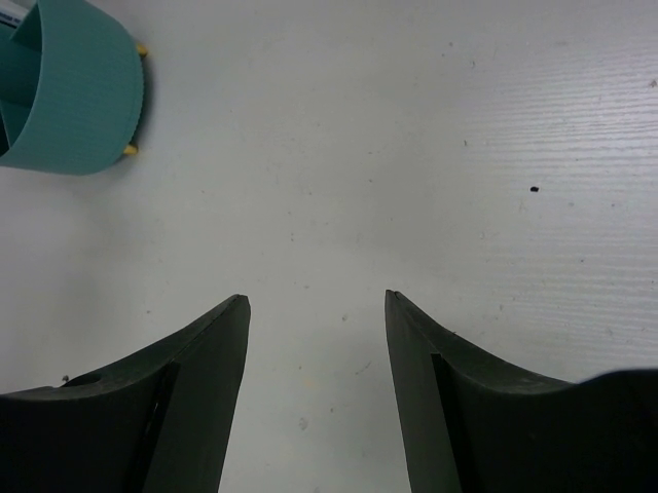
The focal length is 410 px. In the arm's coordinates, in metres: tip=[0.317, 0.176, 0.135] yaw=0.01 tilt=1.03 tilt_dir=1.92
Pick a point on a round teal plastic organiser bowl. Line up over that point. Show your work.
Round teal plastic organiser bowl: at (72, 92)
Spot straight below the gripper: (413, 291)
Error right in the image: about -0.221 m
Error up in the image: about 0.144 m
Image right, in the arm's axes = (cos(yaw), sin(yaw)) = (cos(0.01), sin(0.01)) = (1.000, 0.010)
Image up, in the arm's axes = (-sin(yaw), cos(yaw)) = (-0.010, 1.000)
Move = error right * image right + error up * image up = -0.221 * (1.000, 0.010) + 0.144 * (-0.010, 1.000) = (-0.222, 0.142) m
Goal = tip + move = (0.317, 0.176) + (-0.222, 0.142) = (0.095, 0.318) m
Distance to move = sqrt((-0.222)^2 + 0.142^2) = 0.264 m
Lined up before moving (within 0.02 m)? 0.264 >= 0.02, so no
